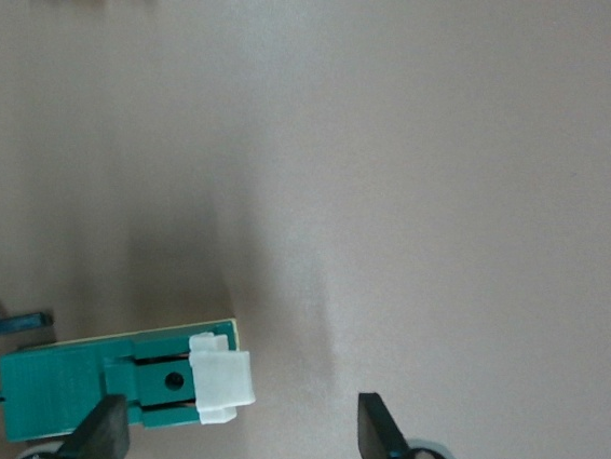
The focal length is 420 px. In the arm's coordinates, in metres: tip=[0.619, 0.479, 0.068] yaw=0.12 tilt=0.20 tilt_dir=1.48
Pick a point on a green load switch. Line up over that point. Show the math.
Green load switch: pixel (53, 383)
Spot straight below the gripper: (241, 401)
Offset right in the picture ≈ -0.094 m
Offset up in the picture ≈ 0.002 m
Picture right, in the arm's axes = (cos(yaw), sin(yaw)) = (cos(0.12), sin(0.12)) = (0.993, 0.120)
Picture up, in the arm's axes = (-sin(yaw), cos(yaw)) = (-0.120, 0.993)
Move = offset right * picture right + offset up * picture up = -0.094 * (0.993, 0.120) + 0.002 * (-0.120, 0.993) = (-0.094, -0.009) m
Goal = tip + move = (0.619, 0.479) + (-0.094, -0.009) = (0.525, 0.470) m
Length of the move = sqrt((-0.094)^2 + (-0.009)^2) = 0.094 m
Lined up already (within 0.02 m)? 0.094 >= 0.02, so no
